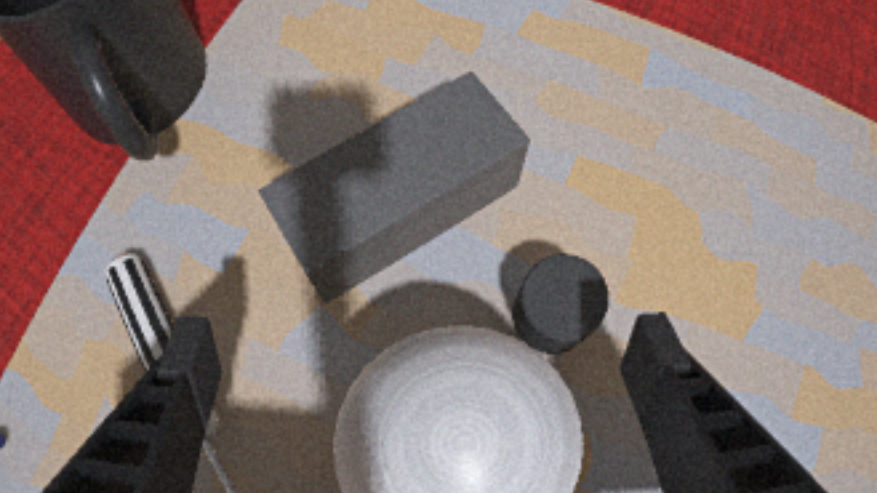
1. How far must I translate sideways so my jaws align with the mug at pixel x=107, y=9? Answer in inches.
4 in left
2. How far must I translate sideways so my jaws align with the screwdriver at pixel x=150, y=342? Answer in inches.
4 in left
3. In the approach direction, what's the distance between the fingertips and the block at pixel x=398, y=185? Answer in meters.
around 0.06 m
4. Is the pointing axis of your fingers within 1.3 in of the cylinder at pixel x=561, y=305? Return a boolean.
false
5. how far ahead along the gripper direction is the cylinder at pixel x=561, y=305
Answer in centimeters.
around 3 cm
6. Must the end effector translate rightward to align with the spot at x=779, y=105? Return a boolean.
true
